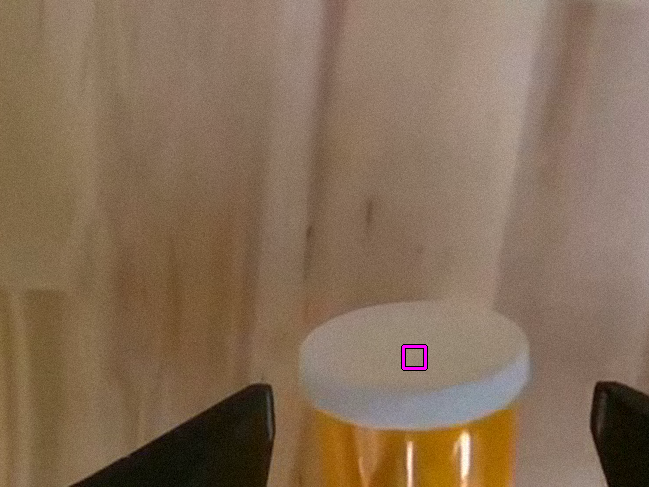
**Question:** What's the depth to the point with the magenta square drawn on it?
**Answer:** 10.8 cm

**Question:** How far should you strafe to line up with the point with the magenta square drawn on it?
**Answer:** 0.5 cm to the left

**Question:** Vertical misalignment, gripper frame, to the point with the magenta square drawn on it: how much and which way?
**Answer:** 0.9 cm up

